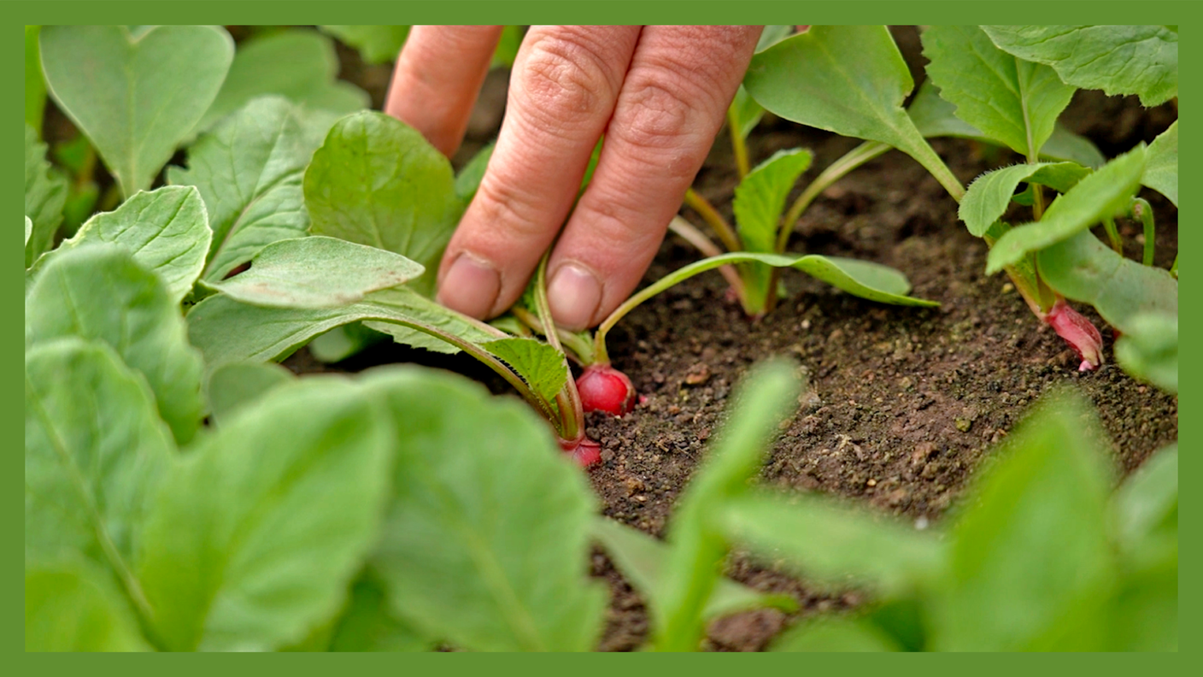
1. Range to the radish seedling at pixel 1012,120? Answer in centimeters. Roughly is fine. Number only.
31
